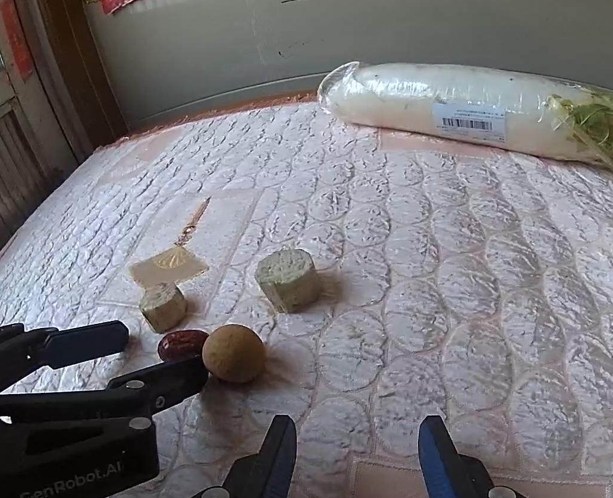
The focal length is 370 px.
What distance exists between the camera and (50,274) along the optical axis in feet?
0.98

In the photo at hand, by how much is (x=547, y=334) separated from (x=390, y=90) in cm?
24.2

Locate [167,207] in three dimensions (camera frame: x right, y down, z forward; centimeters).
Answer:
(-12.8, -4.3, 32.1)

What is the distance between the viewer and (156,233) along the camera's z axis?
0.29 metres

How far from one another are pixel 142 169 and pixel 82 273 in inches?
7.65

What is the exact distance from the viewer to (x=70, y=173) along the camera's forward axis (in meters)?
0.70

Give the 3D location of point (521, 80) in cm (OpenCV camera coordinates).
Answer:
(16.2, -14.8, 23.8)

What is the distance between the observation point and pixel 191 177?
358 mm

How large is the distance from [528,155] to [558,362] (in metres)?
0.20

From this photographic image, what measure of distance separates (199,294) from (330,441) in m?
0.12

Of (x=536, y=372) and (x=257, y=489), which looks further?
(x=536, y=372)

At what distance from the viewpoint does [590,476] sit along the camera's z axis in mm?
85

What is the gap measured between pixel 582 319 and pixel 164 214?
0.32m

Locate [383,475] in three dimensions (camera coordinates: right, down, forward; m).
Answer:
(0.027, 0.081, 0.112)

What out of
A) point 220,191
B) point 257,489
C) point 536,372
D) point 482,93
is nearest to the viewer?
point 257,489

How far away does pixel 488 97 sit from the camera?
250mm

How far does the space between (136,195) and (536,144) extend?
15.11 inches

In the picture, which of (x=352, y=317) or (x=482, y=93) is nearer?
(x=352, y=317)

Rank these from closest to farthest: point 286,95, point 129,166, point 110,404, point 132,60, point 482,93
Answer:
point 110,404, point 482,93, point 129,166, point 286,95, point 132,60

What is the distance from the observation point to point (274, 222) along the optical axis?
0.26 metres

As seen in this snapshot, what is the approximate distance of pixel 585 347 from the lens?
0.420ft

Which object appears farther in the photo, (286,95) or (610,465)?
(286,95)

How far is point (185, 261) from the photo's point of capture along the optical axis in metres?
0.25
